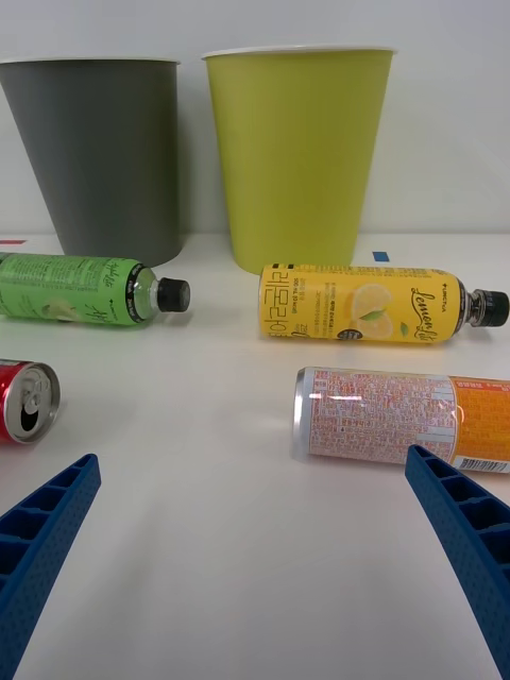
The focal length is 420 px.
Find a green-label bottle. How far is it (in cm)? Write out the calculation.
Position in the image: (79, 290)
Opposite edges: (93, 324), (96, 258)
Size in the image = √((96 - 93)² + (324 - 258)²) = 66 px
Physical size ≈ 6.3 cm
Distance = focal length · physical size / size in the image = 420 · 6.3 / 66 = 40.1 cm
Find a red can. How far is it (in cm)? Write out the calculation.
Position in the image: (22, 402)
Opposite edges: (30, 362), (30, 442)
Size in the image = 442 - 362 = 80 px
Physical size ≈ 5.2 cm
Distance = focal length · physical size / size in the image = 420 · 5.2 / 80 = 27.3 cm
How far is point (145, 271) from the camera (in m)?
0.389
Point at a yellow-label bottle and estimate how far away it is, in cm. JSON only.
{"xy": [367, 306], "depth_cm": 33.8}
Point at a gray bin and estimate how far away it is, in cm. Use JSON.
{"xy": [105, 149], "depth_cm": 44.4}
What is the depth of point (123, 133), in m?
0.443
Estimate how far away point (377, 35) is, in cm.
51.6
